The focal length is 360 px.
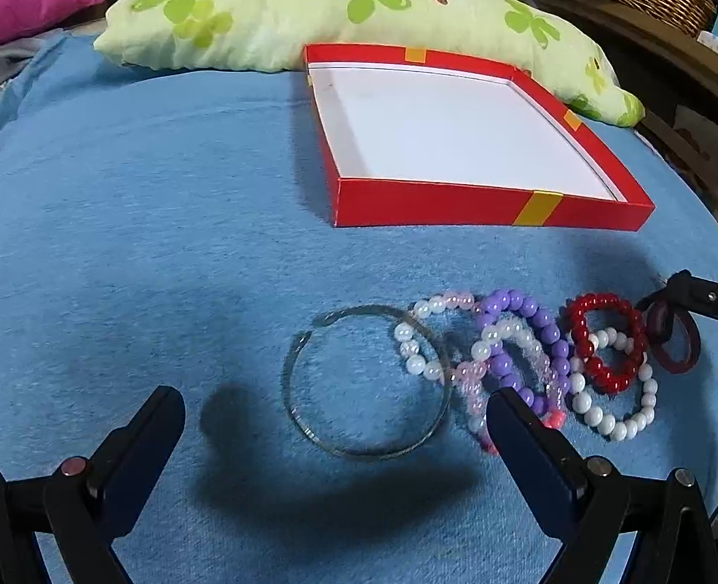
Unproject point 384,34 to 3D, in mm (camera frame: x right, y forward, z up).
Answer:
(35, 333, 291)

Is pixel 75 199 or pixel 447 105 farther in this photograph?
pixel 447 105

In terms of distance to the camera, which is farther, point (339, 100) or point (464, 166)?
point (339, 100)

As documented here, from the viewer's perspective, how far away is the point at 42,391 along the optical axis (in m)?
0.110

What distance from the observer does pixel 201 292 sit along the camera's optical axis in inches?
6.01

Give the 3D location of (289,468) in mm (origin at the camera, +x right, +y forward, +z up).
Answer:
(-24, 116, -63)

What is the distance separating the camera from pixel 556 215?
206 millimetres

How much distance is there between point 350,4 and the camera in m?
0.307

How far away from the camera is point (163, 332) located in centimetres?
13.8

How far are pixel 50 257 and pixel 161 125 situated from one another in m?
0.155

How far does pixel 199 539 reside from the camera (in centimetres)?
9.6

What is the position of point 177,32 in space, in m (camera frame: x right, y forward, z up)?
(-0.189, 0.273, 0.279)

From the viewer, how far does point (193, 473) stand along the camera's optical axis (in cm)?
10.9

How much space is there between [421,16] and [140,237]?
0.380 metres

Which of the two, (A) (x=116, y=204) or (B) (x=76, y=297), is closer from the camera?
(B) (x=76, y=297)

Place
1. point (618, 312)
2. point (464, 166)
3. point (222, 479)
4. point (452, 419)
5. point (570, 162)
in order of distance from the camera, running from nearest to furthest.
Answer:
point (222, 479) < point (452, 419) < point (618, 312) < point (464, 166) < point (570, 162)

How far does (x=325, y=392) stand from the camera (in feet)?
0.442

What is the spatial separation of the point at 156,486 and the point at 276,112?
278 millimetres

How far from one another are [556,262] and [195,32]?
1.309 feet

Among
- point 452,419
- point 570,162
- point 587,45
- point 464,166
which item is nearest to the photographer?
point 452,419

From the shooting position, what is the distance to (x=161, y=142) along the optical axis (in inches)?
9.00

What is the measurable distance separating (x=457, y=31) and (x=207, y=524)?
0.486m

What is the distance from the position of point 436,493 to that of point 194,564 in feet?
0.307
